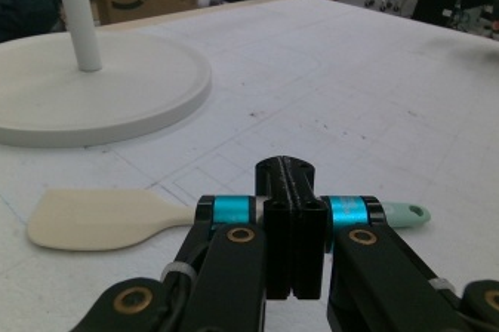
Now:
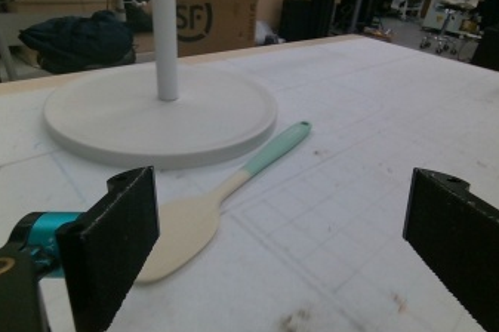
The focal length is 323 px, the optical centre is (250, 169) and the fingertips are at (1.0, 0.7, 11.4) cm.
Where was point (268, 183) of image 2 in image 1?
[201, 149]
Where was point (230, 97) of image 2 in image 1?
[160, 63]
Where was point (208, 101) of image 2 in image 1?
[135, 69]
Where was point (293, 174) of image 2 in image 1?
[228, 138]
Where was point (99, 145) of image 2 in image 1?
[9, 125]
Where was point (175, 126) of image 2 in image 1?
[98, 98]
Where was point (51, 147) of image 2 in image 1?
out of view
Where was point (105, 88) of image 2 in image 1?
[16, 61]
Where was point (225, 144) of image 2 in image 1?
[154, 113]
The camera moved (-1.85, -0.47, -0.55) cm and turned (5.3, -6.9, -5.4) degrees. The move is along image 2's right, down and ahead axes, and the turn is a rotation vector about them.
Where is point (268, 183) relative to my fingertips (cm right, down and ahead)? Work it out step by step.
Same point in image 1: (201, 149)
Lens distortion: small
Corrected for the turn = (201, 149) rotated by (-5.3, 6.9, 5.4) degrees = (241, 176)
Disparity in x = 241 - 268 = -27 px
Pixels from centre = 241 - 250 = -9 px
Depth = (focal length * move right - pixels from centre * move ahead) / disparity = (323 * (-1.85) - (-9) * (-0.55)) / (-27) = (-597.55 - 4.95) / (-27) = -602.5 / (-27) = 22.3 cm
Right of the camera = (x - centre x) * depth / focal length = (268 - 250) * 22.3 / 323 = 1.2 cm
Down from the camera = (y - centre y) * depth / focal length = (183 - 169) * 22.3 / 323 = 1.0 cm
From the fingertips = (right, down, depth) - fingertips = (1.2, 1.0, 22.3) - (1.0, 0.7, 11.4) = (0.2, 0.3, 10.9) cm
Would the fingertips close on that exact spot? no
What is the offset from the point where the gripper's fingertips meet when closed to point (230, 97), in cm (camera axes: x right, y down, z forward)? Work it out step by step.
Same point in image 1: (160, 63)
Lens distortion: small
Corrected for the turn = (160, 63) rotated by (-5.3, 6.9, 5.4) degrees = (211, 92)
Disparity in x = 211 - 230 = -19 px
Pixels from centre = 211 - 250 = -39 px
Depth = (focal length * move right - pixels from centre * move ahead) / disparity = (323 * (-1.85) - (-39) * (-0.55)) / (-19) = (-597.55 - 21.45) / (-19) = -619 / (-19) = 32.6 cm
Right of the camera = (x - centre x) * depth / focal length = (230 - 250) * 32.6 / 323 = -2.0 cm
Down from the camera = (y - centre y) * depth / focal length = (97 - 169) * 32.6 / 323 = -7.3 cm
From the fingertips = (right, down, depth) - fingertips = (-2.0, -7.3, 32.6) - (1.0, 0.7, 11.4) = (-3.0, -8.0, 21.2) cm
Would the fingertips close on that exact spot? no
